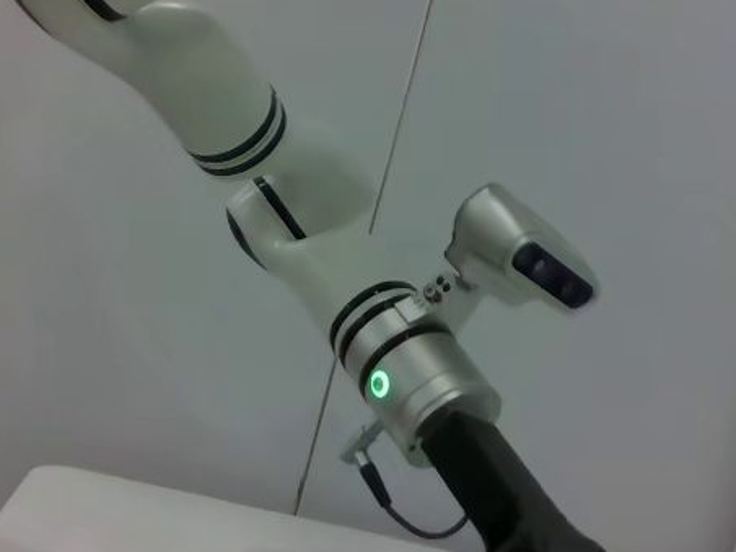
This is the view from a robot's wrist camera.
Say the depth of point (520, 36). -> 74.7 cm
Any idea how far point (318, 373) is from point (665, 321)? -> 27.6 cm
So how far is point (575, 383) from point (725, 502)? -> 15.8 cm
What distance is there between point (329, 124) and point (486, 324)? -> 19.8 cm
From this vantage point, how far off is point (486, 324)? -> 77.7 cm
